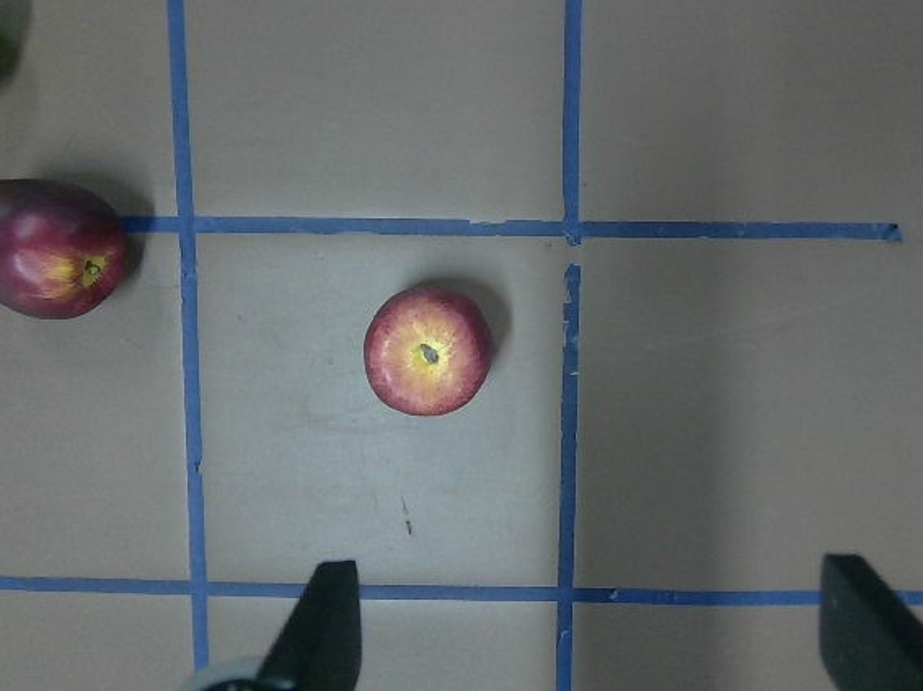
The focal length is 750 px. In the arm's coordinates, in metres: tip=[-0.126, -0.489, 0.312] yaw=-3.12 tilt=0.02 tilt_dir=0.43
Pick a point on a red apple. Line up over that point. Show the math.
Red apple: at (428, 351)
Going straight down, the gripper lands at: (553, 337)
Error right in the image ≈ -0.071 m
Error up in the image ≈ 0.002 m
Image right, in the arm's axes = (cos(yaw), sin(yaw)) = (cos(-3.12), sin(-3.12)) = (-1.000, -0.022)
Image up, in the arm's axes = (-sin(yaw), cos(yaw)) = (0.022, -1.000)
Move = error right × image right + error up × image up = -0.071 × (-1.000, -0.022) + 0.002 × (0.022, -1.000) = (0.071, 0.000) m
Target = tip + move = (-0.126, -0.489) + (0.071, 0.000) = (-0.055, -0.489) m
Length of the move = √(0.071² + 0.000²) = 0.071 m
Lined up before moving (within 0.02 m)? 0.071 ≥ 0.02, so no
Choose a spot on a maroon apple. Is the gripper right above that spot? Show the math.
Maroon apple: at (56, 248)
Going straight down, the gripper lands at: (553, 337)
Error right in the image ≈ -0.277 m
Error up in the image ≈ 0.060 m
Image right, in the arm's axes = (cos(yaw), sin(yaw)) = (cos(-3.12), sin(-3.12)) = (-1.000, -0.022)
Image up, in the arm's axes = (-sin(yaw), cos(yaw)) = (0.022, -1.000)
Move = error right × image right + error up × image up = -0.277 × (-1.000, -0.022) + 0.060 × (0.022, -1.000) = (0.278, -0.054) m
Target = tip + move = (-0.126, -0.489) + (0.278, -0.054) = (0.152, -0.543) m
Length of the move = √(0.278² + (-0.054)²) = 0.283 m
Lined up (within 0.02 m)? 0.283 ≥ 0.02, so no
